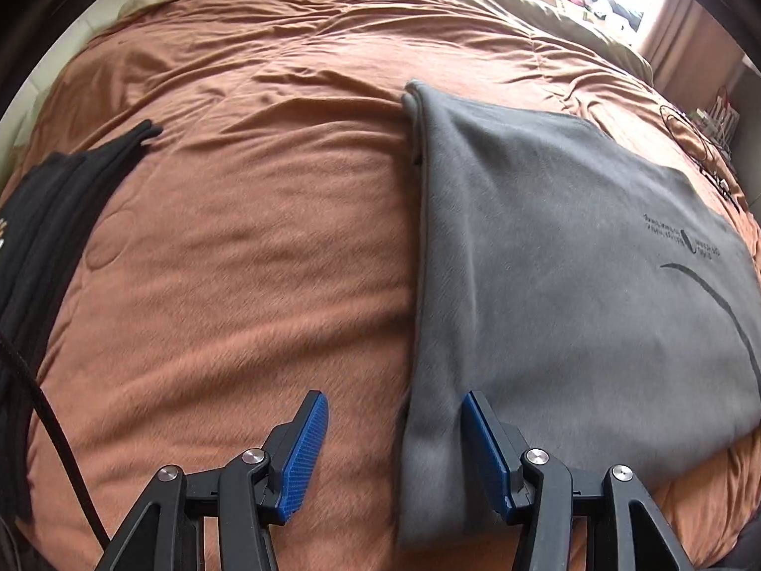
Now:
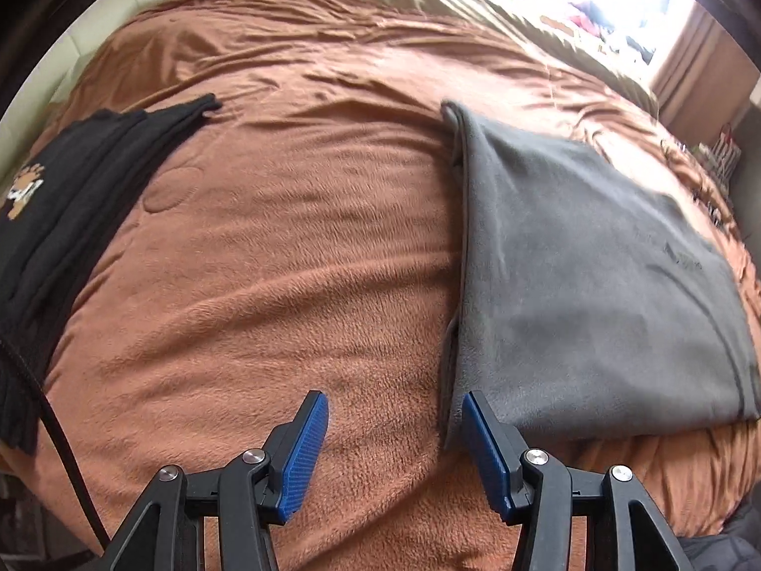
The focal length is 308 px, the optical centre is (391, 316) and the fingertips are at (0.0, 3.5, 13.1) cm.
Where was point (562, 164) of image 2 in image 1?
[555, 145]
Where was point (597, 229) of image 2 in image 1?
[601, 227]
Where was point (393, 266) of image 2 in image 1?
[331, 320]
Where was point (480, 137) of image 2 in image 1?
[444, 127]
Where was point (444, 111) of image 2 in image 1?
[404, 97]
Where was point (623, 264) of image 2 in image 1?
[635, 270]
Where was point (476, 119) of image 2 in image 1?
[441, 102]
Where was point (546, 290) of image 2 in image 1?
[535, 329]
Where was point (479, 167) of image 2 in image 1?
[442, 167]
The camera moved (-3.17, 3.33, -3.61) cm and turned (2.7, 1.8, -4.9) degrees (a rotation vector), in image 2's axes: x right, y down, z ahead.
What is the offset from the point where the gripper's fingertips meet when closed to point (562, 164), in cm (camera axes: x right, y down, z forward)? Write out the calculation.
In image 1: (555, 145)
Lens distortion: too large to triangulate
Estimated depth: about 23.5 cm
Right of the camera: about 16.5 cm
Down from the camera: about -14.6 cm
From the fingertips = (right, down, depth) - fingertips = (16.5, -14.6, 23.5) - (0.0, 3.5, 13.1) = (16.5, -18.1, 10.4) cm
If I closed now, would that point be between the fingertips? no
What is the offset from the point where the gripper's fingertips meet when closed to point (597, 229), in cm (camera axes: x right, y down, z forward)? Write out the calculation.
In image 1: (601, 227)
Lens distortion: too large to triangulate
Estimated depth: about 20.8 cm
Right of the camera: about 17.3 cm
Down from the camera: about -7.3 cm
From the fingertips = (right, down, depth) - fingertips = (17.3, -7.3, 20.8) - (0.0, 3.5, 13.1) = (17.3, -10.8, 7.7) cm
If I closed now, would that point be between the fingertips? no
